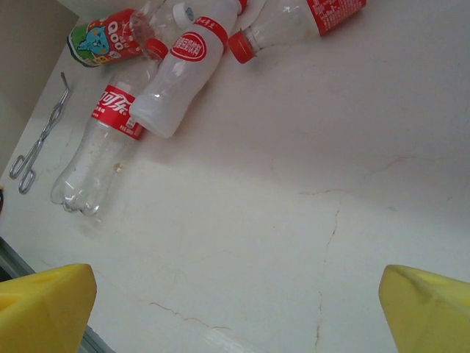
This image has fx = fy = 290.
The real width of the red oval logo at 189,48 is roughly four centimetres.
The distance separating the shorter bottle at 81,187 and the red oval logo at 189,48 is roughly twenty-one centimetres.
